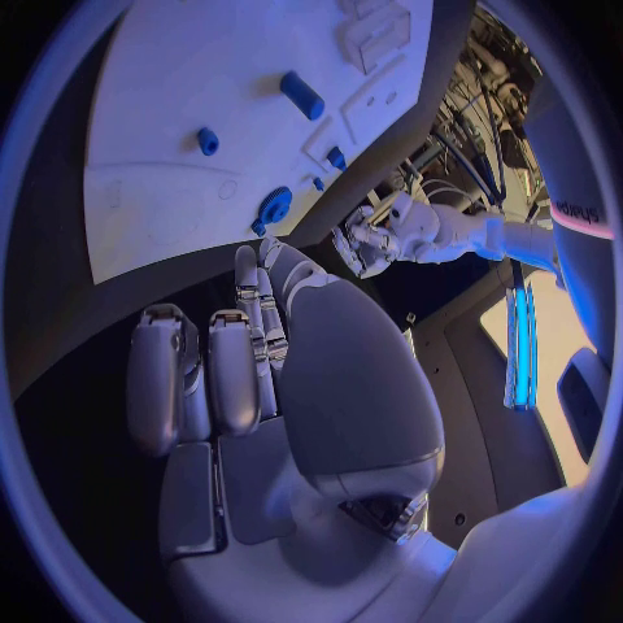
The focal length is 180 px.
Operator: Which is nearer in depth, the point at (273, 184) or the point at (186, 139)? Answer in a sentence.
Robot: The nearer to the camera, of the point at (273, 184) and the point at (186, 139), is the point at (186, 139).
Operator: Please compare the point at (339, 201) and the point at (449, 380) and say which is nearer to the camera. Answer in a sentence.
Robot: When the point at (339, 201) and the point at (449, 380) are compared by distance to the camera, the closer is the point at (339, 201).
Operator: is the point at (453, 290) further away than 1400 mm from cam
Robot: yes
